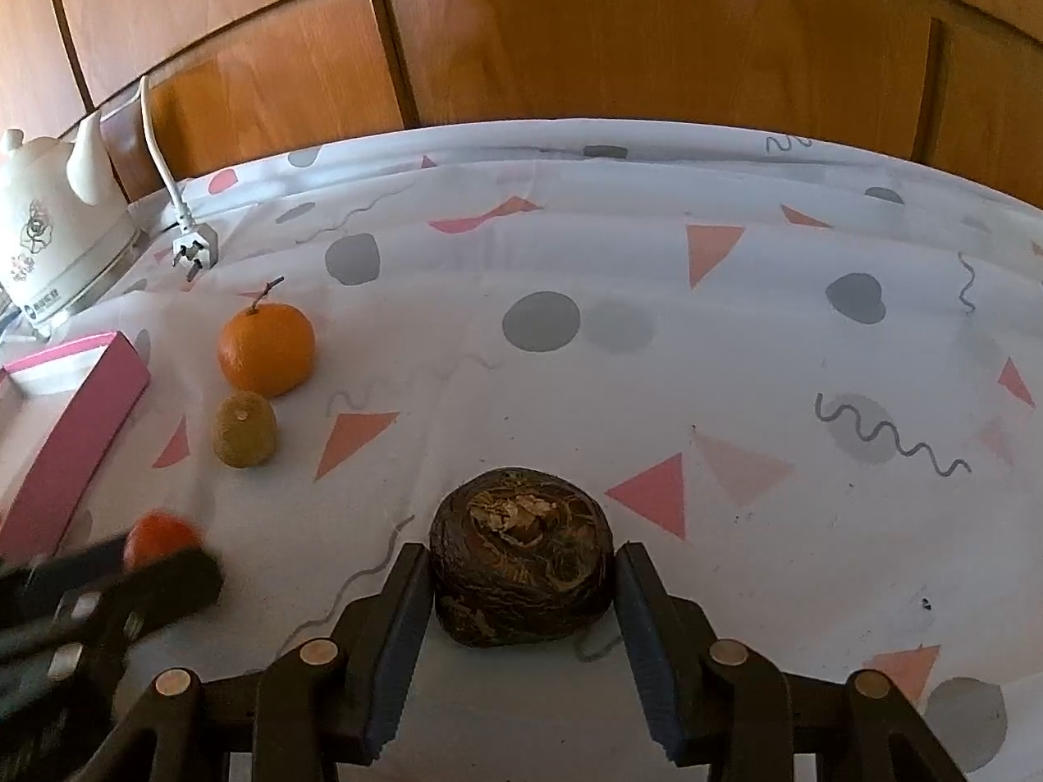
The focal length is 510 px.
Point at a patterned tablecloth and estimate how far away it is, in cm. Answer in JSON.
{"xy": [697, 341], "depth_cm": 17.7}
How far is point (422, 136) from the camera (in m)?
0.310
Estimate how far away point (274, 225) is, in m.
0.303
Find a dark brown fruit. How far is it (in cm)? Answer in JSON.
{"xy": [523, 567], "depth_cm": 10.5}
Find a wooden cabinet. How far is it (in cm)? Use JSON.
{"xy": [615, 13], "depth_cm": 23.8}
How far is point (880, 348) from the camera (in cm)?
16.3
